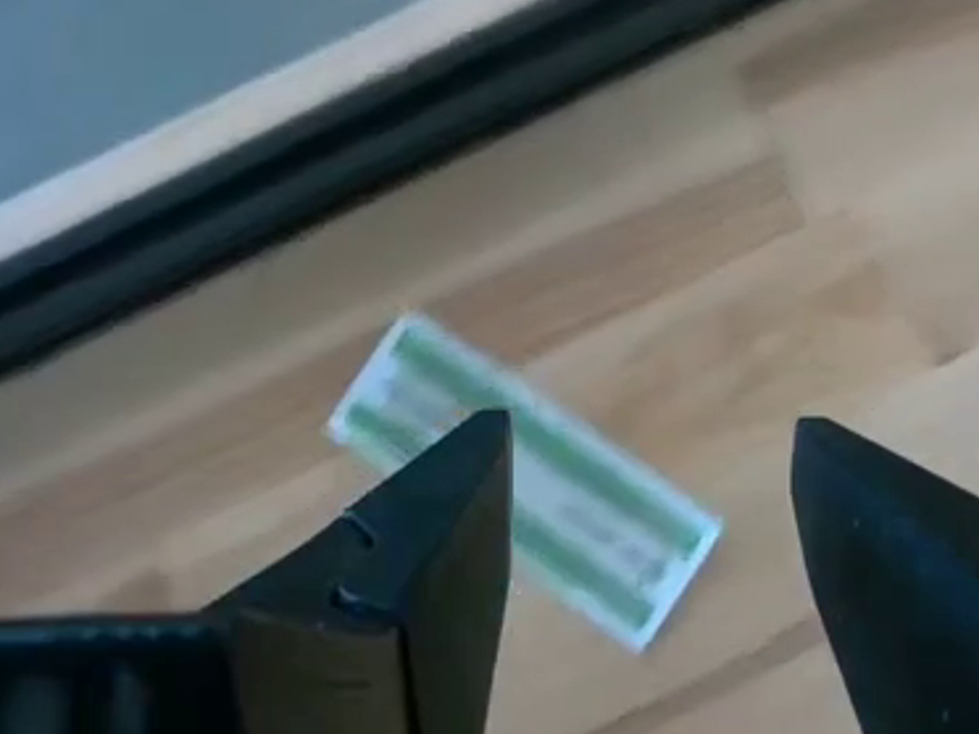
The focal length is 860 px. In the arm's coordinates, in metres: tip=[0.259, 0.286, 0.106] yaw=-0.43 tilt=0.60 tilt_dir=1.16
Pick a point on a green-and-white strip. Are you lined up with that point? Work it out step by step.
Green-and-white strip: pixel (614, 535)
Spot straight below the gripper: (637, 482)
Gap right in the picture ≈ -0.005 m
Gap up in the picture ≈ -0.012 m
Picture right, in the arm's axes = (cos(yaw), sin(yaw)) = (cos(-0.43), sin(-0.43)) = (0.909, -0.417)
Picture up, in the arm's axes = (-sin(yaw), cos(yaw)) = (0.417, 0.909)
Move = gap right · picture right + gap up · picture up = -0.005 · (0.909, -0.417) + (-0.012) · (0.417, 0.909) = (-0.010, -0.009) m
Target = tip + move = (0.259, 0.286) + (-0.010, -0.009) = (0.249, 0.277) m
Distance to move = √((-0.010)² + (-0.009)²) = 0.013 m
Lined up (within 0.02 m)? 0.013 < 0.02, so yes
